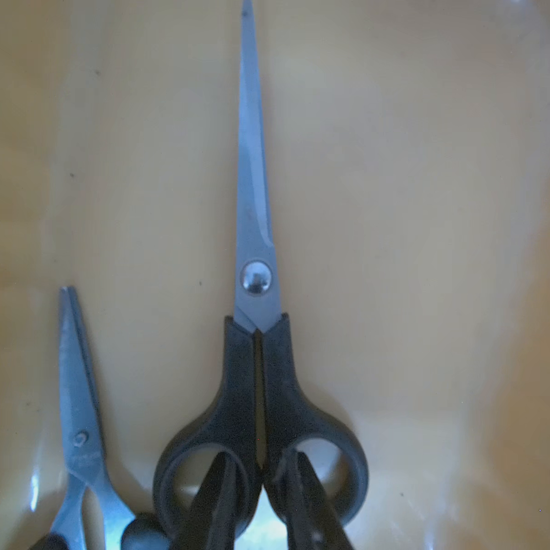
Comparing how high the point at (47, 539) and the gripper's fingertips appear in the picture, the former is lower.
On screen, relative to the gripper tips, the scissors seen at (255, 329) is higher.
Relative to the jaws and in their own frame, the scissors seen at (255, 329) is 0.2 inches left, 1.3 inches up and 0.6 inches forward.
